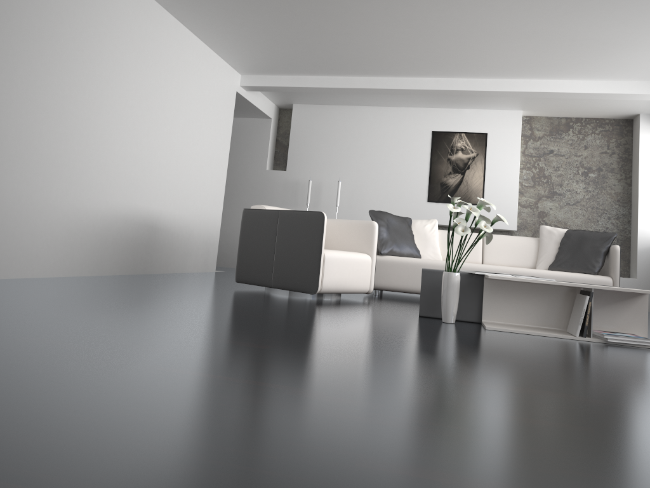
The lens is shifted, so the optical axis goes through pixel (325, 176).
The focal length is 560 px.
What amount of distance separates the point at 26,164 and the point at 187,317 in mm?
1900

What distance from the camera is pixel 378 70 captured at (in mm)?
6515

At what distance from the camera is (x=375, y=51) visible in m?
5.90

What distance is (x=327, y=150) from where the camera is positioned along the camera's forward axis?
320 inches

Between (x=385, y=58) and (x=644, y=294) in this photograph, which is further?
(x=385, y=58)

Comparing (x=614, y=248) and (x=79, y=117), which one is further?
(x=614, y=248)

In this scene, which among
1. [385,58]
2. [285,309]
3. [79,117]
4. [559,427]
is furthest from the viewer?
[385,58]

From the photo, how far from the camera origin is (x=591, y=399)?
1.68 meters

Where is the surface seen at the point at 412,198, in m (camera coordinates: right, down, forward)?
(1.22, 0.30, 7.75)

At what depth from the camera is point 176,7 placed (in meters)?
5.25

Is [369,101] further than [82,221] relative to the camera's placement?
Yes

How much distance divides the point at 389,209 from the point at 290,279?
12.4ft

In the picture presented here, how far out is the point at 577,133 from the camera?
25.1 feet

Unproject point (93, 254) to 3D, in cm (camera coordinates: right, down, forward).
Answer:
(-186, 62, 449)

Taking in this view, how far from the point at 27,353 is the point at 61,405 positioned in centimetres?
53

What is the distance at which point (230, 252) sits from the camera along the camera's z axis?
8253 millimetres

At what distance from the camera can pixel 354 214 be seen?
7909 mm

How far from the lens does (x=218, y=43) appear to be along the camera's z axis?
20.0 feet

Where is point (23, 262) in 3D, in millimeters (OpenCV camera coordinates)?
(-2036, 575, 3771)

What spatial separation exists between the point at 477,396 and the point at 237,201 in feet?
22.9

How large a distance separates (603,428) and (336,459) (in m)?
0.77

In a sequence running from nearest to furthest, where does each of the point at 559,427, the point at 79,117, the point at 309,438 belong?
the point at 309,438, the point at 559,427, the point at 79,117

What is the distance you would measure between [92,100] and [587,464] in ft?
13.7
